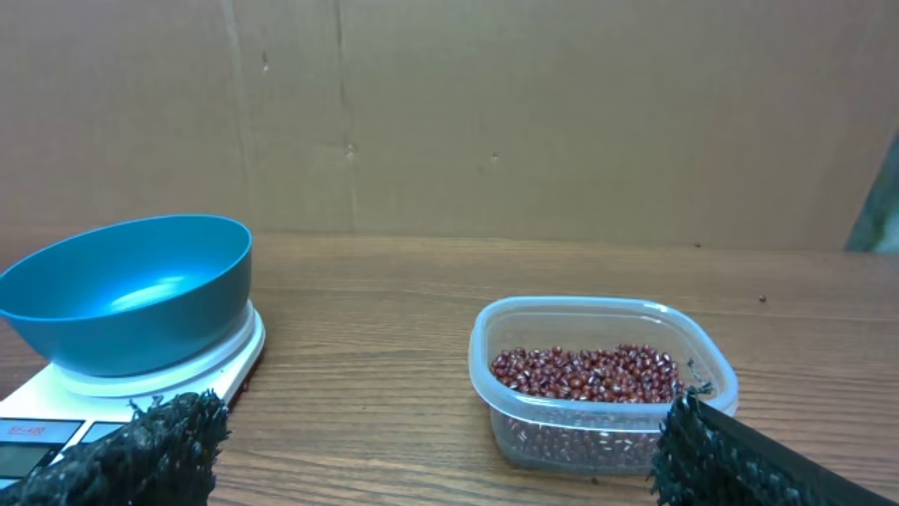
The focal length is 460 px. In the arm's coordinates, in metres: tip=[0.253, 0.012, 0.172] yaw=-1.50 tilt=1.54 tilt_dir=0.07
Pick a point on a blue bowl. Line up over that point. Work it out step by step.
Blue bowl: at (127, 295)
Where the gripper would land: below the picture
Offset right in the picture ≈ -0.283 m
Offset up in the picture ≈ 0.269 m
Picture right, in the arm's axes = (cos(yaw), sin(yaw)) = (cos(-1.50), sin(-1.50)) = (0.071, -0.997)
Picture up, in the arm's axes = (-sin(yaw), cos(yaw)) = (0.997, 0.071)
Move = offset right × picture right + offset up × picture up = -0.283 × (0.071, -0.997) + 0.269 × (0.997, 0.071) = (0.248, 0.301) m
Goal = tip + move = (0.253, 0.012) + (0.248, 0.301) = (0.501, 0.313) m
Length of the move = √(0.248² + 0.301²) = 0.390 m
Already lined up (within 0.02 m)? 0.390 ≥ 0.02, so no
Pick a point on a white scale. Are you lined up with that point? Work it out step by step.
White scale: at (66, 408)
Where the gripper would land: below the picture
Offset right in the picture ≈ -0.263 m
Offset up in the picture ≈ 0.161 m
Picture right, in the arm's axes = (cos(yaw), sin(yaw)) = (cos(-1.50), sin(-1.50)) = (0.071, -0.997)
Picture up, in the arm's axes = (-sin(yaw), cos(yaw)) = (0.997, 0.071)
Move = offset right × picture right + offset up × picture up = -0.263 × (0.071, -0.997) + 0.161 × (0.997, 0.071) = (0.142, 0.274) m
Goal = tip + move = (0.253, 0.012) + (0.142, 0.274) = (0.395, 0.286) m
Length of the move = √(0.142² + 0.274²) = 0.309 m
Lined up (within 0.02 m)? 0.309 ≥ 0.02, so no
